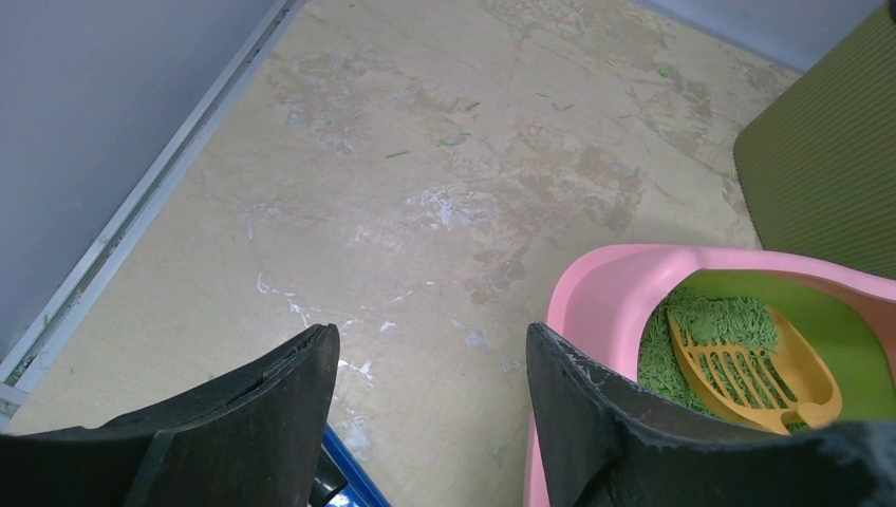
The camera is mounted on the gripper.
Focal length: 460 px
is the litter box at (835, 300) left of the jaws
No.
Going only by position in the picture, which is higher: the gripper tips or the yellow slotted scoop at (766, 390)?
The gripper tips.
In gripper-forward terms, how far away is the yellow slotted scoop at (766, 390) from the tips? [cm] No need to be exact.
Approximately 7 centimetres.
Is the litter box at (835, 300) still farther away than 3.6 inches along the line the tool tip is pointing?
Yes.
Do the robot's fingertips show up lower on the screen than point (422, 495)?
No.
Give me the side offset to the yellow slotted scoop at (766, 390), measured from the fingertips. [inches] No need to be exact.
Right 10 inches.
